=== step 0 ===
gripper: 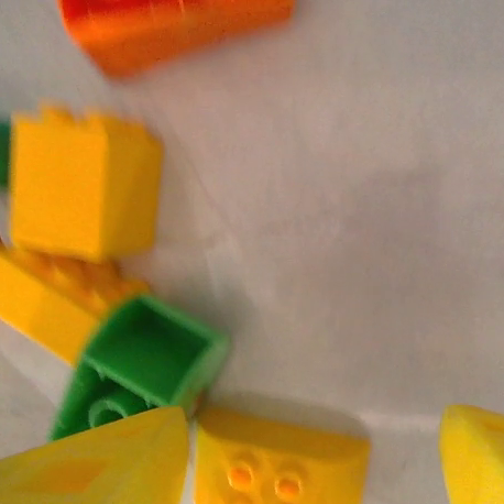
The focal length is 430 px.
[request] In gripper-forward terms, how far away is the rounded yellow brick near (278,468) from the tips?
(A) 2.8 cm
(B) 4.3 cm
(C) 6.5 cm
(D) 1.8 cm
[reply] (A) 2.8 cm
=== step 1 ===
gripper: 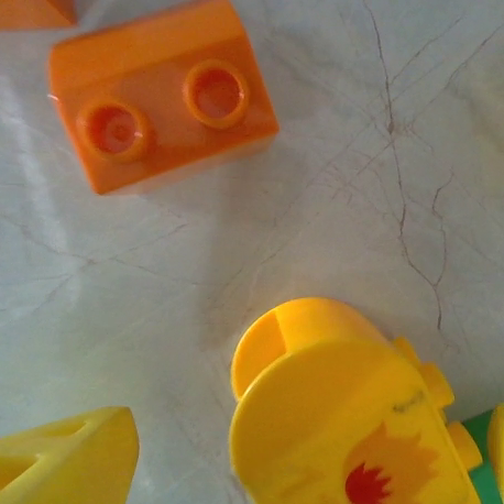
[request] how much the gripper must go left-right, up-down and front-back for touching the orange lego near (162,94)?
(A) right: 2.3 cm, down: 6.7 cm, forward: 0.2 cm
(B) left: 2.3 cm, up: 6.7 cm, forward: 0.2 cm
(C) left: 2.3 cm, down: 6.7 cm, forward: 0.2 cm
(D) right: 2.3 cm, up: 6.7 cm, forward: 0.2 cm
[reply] (B) left: 2.3 cm, up: 6.7 cm, forward: 0.2 cm
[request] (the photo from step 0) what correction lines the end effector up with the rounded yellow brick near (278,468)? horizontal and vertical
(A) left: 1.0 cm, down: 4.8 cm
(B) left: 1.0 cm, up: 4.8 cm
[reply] (A) left: 1.0 cm, down: 4.8 cm
